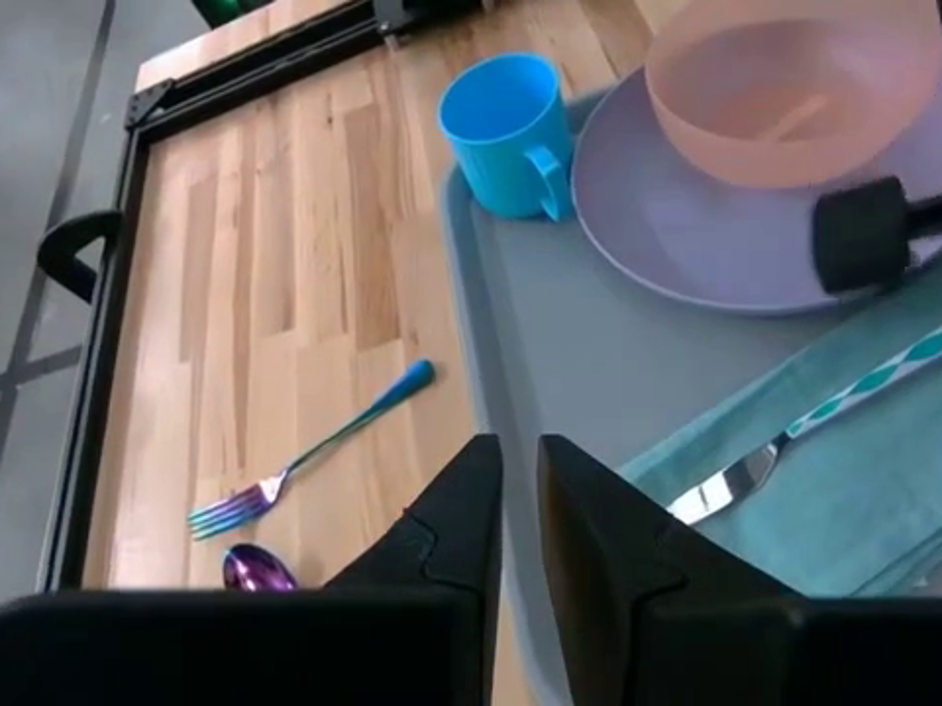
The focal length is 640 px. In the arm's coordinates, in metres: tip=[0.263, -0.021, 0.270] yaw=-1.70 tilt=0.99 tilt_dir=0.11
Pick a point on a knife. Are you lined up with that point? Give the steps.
Knife: at (819, 412)
Where the gripper would land if lowered straight down: (670, 680)
Offset right in the image: about 0.102 m
Offset up in the image: about 0.127 m
Image right, in the arm's axes = (cos(yaw), sin(yaw)) = (cos(-1.70), sin(-1.70)) = (-0.129, -0.992)
Image up, in the arm's axes = (-sin(yaw), cos(yaw)) = (0.992, -0.129)
Move = offset right * image right + offset up * image up = 0.102 * (-0.129, -0.992) + 0.127 * (0.992, -0.129) = (0.113, -0.118) m
Target = tip + move = (0.263, -0.021) + (0.113, -0.118) = (0.376, -0.139) m
Length of the move = sqrt(0.113^2 + (-0.118)^2) = 0.163 m
Lined up (within 0.02 m)? 0.163 >= 0.02, so no
